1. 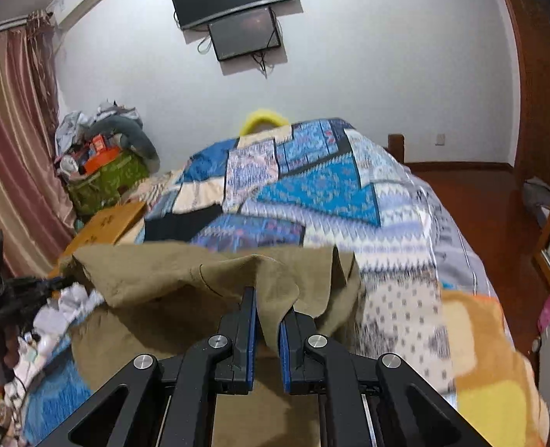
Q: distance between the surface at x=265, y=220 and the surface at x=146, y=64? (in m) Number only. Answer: 1.670
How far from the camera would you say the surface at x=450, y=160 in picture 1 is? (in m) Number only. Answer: 1.468
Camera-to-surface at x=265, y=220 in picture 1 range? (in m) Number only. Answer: 0.421
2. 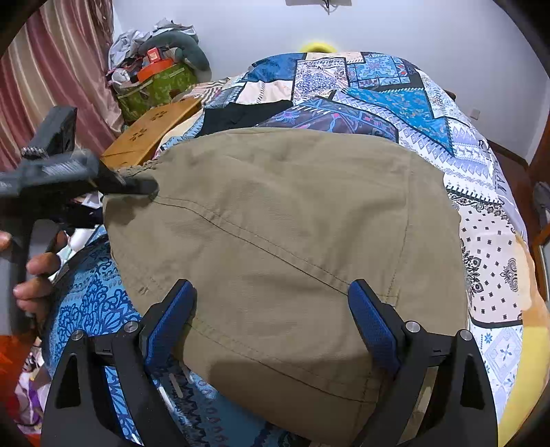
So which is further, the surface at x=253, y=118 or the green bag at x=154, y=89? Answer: green bag at x=154, y=89
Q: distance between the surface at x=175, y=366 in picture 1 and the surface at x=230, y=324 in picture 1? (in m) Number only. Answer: 0.029
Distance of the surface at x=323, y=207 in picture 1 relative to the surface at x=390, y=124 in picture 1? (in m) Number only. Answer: 1.343
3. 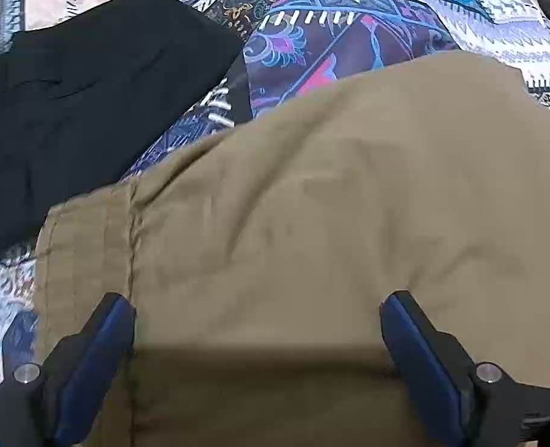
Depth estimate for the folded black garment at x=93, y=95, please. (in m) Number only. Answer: 0.289
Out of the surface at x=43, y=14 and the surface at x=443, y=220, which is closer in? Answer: surface at x=443, y=220
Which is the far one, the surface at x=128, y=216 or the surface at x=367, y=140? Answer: surface at x=367, y=140
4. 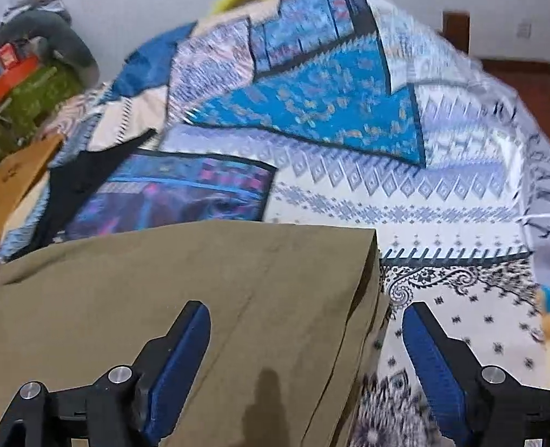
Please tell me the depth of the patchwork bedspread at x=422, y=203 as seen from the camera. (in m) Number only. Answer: 0.284
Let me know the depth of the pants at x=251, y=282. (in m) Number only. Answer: 0.211
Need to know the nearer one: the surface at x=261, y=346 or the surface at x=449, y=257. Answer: surface at x=261, y=346
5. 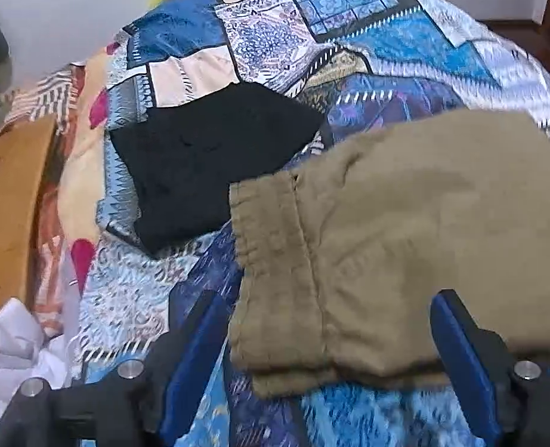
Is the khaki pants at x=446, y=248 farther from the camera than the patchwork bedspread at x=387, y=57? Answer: no
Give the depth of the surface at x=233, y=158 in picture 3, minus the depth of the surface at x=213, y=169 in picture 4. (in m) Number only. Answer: -0.147
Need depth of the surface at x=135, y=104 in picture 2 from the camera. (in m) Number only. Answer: 1.227
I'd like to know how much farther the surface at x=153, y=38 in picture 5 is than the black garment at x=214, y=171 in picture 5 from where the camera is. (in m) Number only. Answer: 0.179
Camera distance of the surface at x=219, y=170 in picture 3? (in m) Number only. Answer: 0.149
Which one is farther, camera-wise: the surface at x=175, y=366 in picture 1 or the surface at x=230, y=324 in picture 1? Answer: surface at x=230, y=324 in picture 1
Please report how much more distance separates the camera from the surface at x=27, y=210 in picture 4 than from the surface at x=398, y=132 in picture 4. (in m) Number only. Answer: 0.153
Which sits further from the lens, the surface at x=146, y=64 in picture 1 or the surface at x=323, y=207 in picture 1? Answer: surface at x=146, y=64 in picture 1
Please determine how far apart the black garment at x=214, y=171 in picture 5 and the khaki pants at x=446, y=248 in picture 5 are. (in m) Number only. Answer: 0.323
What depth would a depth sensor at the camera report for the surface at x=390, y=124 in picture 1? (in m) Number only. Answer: 1.402
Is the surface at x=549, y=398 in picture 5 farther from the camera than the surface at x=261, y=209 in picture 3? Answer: no
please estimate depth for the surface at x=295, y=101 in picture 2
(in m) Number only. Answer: 0.518
